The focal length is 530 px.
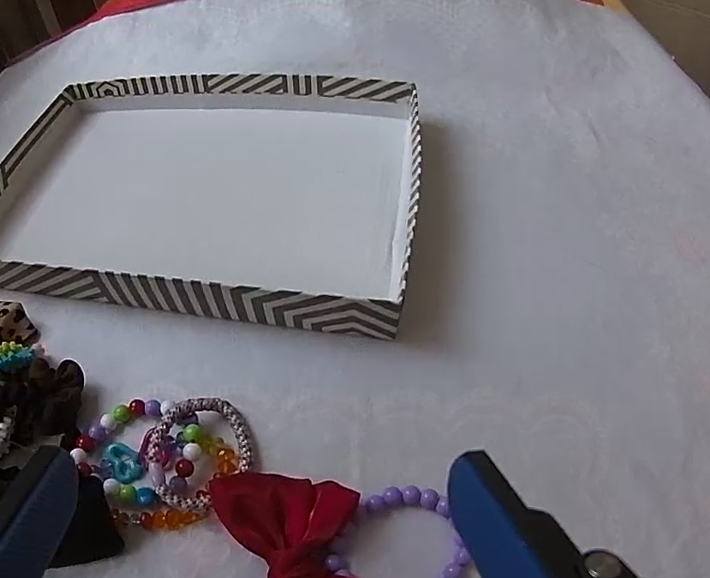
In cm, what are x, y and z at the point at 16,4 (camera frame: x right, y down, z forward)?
(-51.5, -47.2, 62.2)

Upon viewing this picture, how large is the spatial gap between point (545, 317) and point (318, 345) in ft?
0.462

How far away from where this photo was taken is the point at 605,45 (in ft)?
1.580

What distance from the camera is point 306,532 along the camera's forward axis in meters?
0.214

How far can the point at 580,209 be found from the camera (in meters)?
0.371

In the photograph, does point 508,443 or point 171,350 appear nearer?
point 508,443

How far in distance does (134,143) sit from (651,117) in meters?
0.496

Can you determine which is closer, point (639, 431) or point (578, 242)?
point (639, 431)

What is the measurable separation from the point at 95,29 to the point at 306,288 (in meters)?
0.416

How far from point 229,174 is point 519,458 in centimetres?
28.3

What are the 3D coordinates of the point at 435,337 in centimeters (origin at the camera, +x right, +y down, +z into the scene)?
(4.7, 2.7, 30.0)

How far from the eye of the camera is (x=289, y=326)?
0.297 m

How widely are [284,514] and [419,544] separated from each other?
2.63 inches

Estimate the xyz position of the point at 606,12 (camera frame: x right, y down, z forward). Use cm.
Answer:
(30.9, -31.8, 50.2)

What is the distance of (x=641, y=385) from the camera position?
0.927 ft

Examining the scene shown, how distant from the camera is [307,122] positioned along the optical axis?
426mm

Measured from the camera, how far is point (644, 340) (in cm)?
30.2

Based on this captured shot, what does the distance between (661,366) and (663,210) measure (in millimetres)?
152

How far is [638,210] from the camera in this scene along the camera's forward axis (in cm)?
37.4

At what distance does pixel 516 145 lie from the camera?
0.415m

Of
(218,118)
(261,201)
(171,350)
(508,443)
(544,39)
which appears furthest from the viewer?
(544,39)

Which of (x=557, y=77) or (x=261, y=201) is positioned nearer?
(x=261, y=201)

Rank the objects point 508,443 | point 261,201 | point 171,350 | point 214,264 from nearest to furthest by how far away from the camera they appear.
point 508,443 → point 171,350 → point 214,264 → point 261,201
